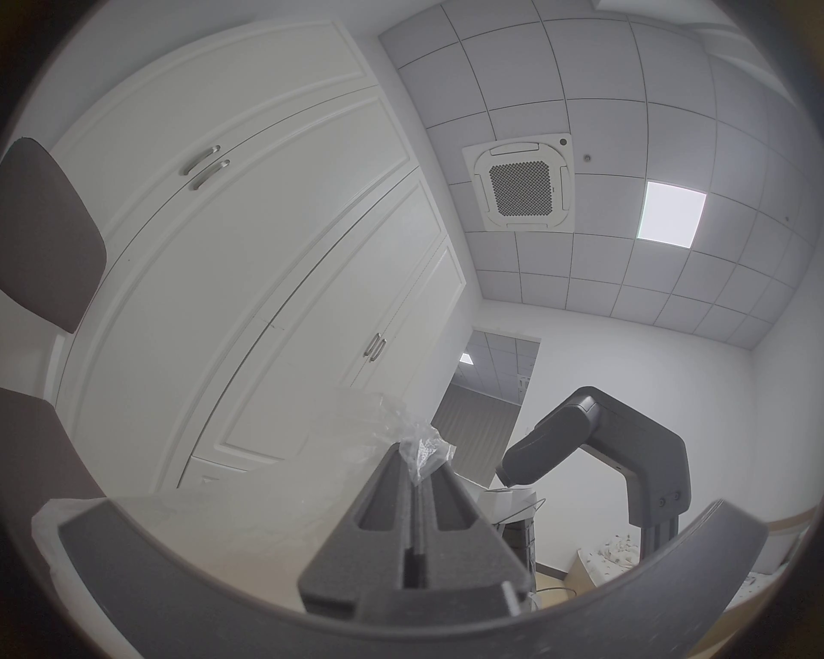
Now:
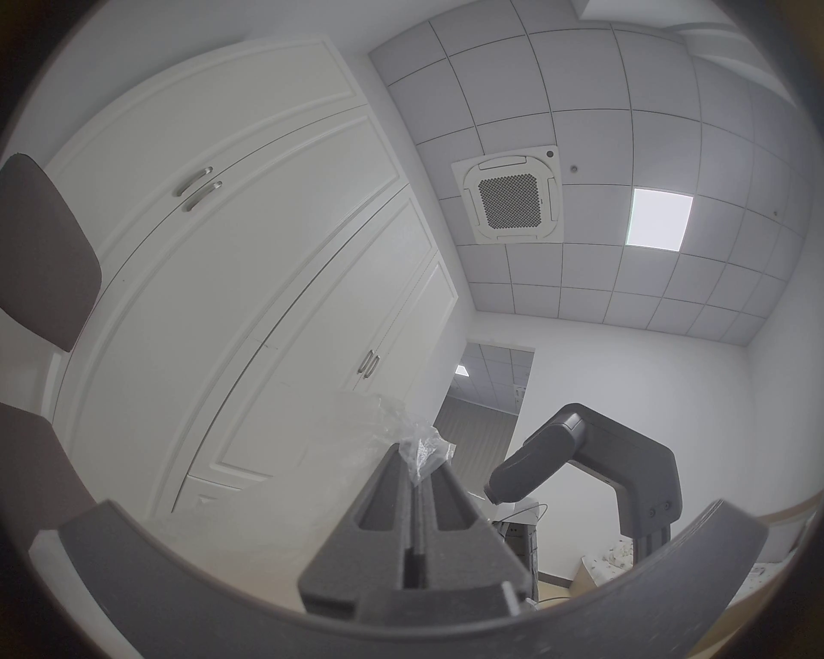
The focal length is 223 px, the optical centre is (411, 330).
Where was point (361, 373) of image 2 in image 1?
[367, 357]
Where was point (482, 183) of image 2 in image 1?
[493, 169]
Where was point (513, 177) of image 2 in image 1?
[525, 164]
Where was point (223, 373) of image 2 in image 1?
[228, 354]
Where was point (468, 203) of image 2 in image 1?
[478, 189]
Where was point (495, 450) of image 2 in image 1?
[496, 441]
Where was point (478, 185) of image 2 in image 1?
[489, 171]
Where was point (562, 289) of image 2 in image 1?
[571, 280]
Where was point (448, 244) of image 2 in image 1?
[456, 230]
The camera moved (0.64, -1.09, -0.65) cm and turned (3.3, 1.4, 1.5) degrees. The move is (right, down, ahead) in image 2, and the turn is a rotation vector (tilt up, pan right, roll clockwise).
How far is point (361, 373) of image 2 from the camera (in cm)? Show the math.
Match in image 1: (367, 357)
Lens distortion: small
With the camera's turn undone = (367, 357) rotated by (-3.3, -1.4, -1.5) degrees = (362, 372)
Disparity in x = 362 - 361 = 1 px, too small to triangulate
Estimated depth ~ 86.6 cm
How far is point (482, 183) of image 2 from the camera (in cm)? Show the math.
Match in image 1: (493, 169)
Lens distortion: too large to triangulate
Estimated depth ~ 168.0 cm
